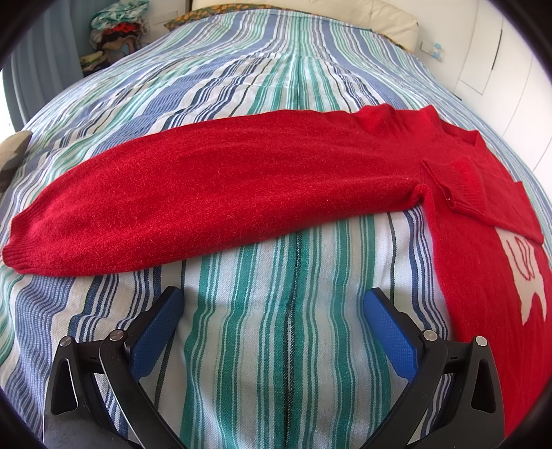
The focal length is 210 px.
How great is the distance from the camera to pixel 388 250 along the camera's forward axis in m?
0.101

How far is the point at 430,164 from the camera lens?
148mm

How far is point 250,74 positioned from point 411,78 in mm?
803

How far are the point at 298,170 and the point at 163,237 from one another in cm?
8.3

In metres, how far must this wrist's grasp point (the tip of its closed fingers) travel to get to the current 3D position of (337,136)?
0.128

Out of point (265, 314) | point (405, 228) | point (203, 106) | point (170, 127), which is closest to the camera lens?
point (265, 314)

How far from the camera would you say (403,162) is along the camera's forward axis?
0.484 feet

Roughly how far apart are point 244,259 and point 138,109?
23.3 cm

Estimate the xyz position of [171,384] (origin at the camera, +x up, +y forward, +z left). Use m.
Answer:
(-0.061, 0.061, 0.040)

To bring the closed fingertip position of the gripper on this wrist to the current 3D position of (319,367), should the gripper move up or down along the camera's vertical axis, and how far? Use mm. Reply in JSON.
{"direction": "down", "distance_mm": 19}

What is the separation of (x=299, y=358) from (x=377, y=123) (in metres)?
0.212

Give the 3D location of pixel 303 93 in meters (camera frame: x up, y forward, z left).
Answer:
(0.160, 0.214, -0.037)

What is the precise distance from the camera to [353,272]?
0.094 m

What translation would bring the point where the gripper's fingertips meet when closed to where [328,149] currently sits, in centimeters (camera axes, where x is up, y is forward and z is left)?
(9.1, 0.8, -3.9)

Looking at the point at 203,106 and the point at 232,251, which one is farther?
the point at 203,106

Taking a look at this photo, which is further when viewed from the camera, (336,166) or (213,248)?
(336,166)

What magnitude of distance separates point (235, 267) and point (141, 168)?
0.088 meters

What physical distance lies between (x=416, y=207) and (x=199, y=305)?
0.464ft

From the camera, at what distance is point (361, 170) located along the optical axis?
13.1cm

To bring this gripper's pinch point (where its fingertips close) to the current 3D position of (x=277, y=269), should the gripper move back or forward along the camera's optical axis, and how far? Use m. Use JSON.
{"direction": "back", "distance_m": 0.039}

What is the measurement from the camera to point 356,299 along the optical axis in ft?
0.289

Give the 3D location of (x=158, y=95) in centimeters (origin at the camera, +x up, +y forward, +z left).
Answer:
(17.2, 20.6, 14.5)

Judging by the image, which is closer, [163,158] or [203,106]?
[163,158]

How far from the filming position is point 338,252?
0.099 metres

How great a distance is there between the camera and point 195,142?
0.127 metres

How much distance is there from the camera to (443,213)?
0.116m

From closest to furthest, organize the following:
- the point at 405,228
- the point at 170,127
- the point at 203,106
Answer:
the point at 405,228 → the point at 170,127 → the point at 203,106
